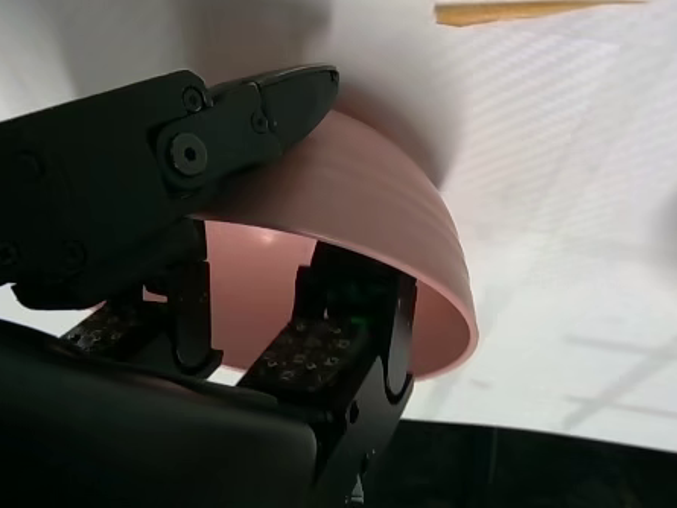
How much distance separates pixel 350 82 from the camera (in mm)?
164

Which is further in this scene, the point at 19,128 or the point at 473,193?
the point at 473,193

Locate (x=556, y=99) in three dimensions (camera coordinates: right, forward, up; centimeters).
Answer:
(5.7, 15.9, 4.1)

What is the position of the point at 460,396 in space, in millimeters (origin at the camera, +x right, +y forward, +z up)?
(81, 400, -95)

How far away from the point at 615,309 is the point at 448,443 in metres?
0.61

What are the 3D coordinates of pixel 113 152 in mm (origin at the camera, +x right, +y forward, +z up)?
(-31, 83, 14)

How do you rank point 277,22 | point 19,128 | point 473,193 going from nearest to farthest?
point 19,128
point 277,22
point 473,193

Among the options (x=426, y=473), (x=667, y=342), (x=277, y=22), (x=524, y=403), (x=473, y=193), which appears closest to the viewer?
(x=277, y=22)

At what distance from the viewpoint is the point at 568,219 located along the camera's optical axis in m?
0.21

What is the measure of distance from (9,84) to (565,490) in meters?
0.79

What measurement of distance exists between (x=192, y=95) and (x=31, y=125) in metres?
0.03

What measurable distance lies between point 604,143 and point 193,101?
0.13 metres

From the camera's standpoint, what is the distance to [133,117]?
0.09 meters

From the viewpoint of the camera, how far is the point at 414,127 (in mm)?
176

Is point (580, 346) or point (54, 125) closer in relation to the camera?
point (54, 125)

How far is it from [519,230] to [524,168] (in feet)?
0.12

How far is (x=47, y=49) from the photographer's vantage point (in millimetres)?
168

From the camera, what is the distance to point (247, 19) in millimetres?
149

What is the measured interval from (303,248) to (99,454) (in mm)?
163

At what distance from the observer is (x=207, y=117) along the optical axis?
0.09 metres

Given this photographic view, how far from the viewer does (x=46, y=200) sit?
0.08m

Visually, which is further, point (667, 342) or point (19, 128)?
point (667, 342)

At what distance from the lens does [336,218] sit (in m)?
0.12
